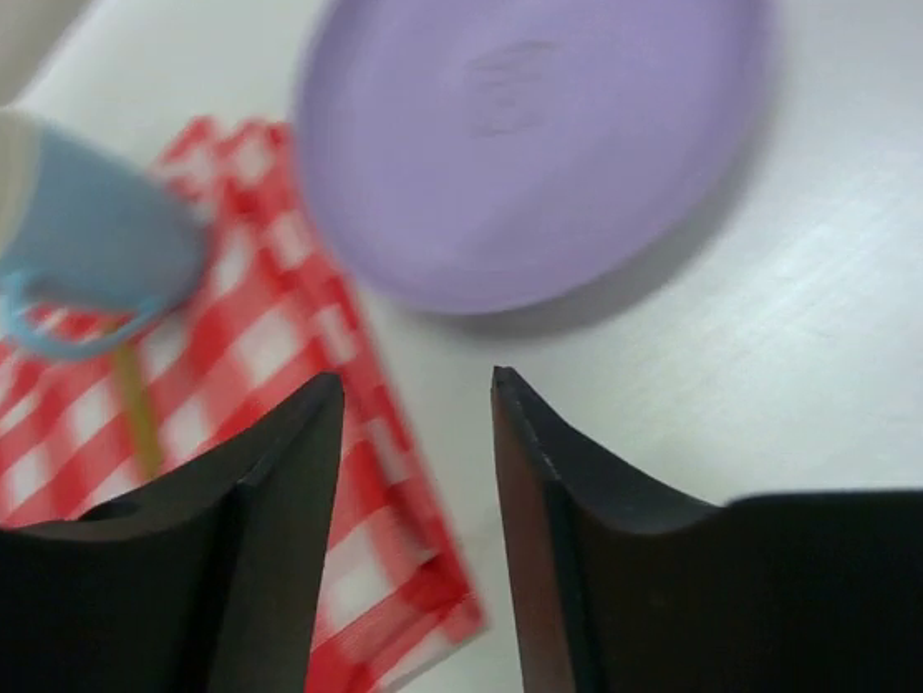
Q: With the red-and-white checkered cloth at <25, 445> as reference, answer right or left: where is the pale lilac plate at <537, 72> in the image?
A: right
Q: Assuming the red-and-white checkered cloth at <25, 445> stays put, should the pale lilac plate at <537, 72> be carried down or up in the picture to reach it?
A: down
